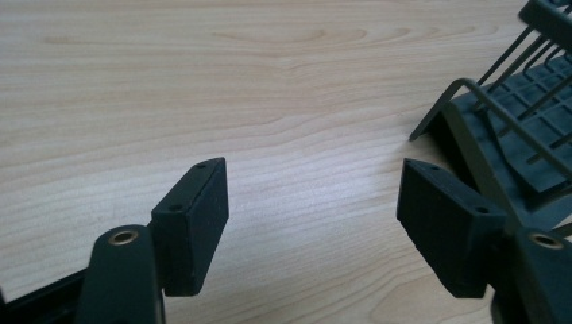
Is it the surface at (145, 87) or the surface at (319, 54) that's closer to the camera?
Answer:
The surface at (145, 87)
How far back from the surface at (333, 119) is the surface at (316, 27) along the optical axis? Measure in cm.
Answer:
5.7 centimetres
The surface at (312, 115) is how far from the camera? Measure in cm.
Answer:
20.9 centimetres
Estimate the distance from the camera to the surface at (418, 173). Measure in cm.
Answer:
8.8 centimetres
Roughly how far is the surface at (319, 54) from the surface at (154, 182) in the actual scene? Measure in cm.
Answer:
16.6 centimetres
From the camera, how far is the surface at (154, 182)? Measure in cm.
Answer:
16.4 centimetres
